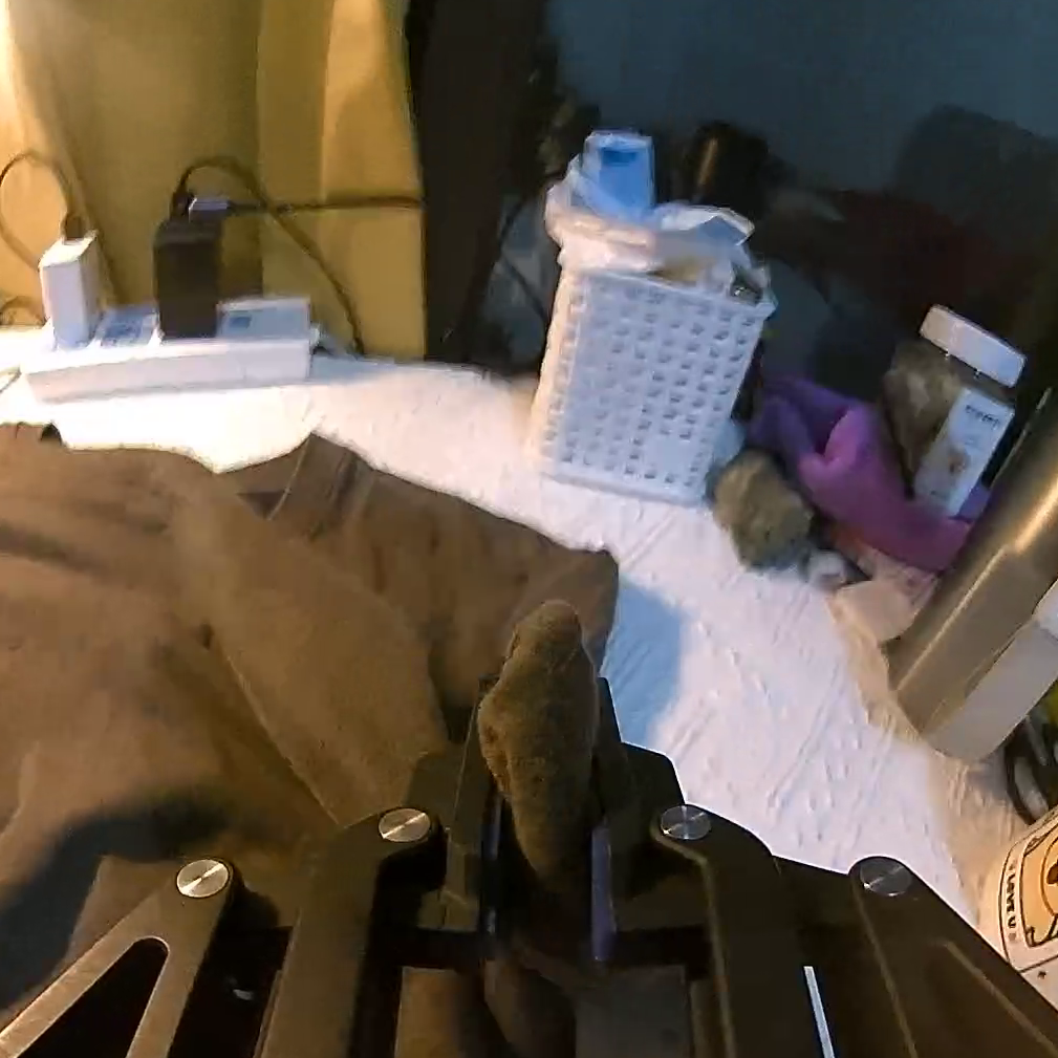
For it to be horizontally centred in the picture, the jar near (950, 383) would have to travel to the left.
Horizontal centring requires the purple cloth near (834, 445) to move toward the left.
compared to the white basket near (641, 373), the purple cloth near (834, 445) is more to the right in this shot.
